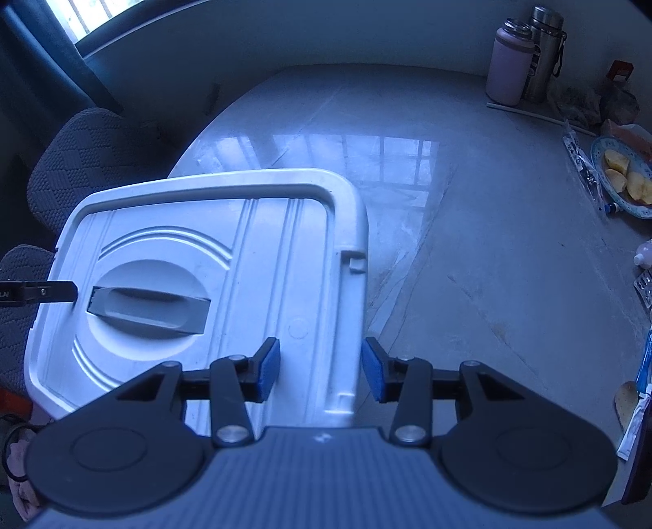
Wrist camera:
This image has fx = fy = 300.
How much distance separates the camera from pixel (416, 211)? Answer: I'd say 41.0 centimetres.
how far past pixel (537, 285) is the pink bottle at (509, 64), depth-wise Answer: Around 7.1 centimetres deeper.
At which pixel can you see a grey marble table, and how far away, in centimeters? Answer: (469, 195), 40.9 centimetres
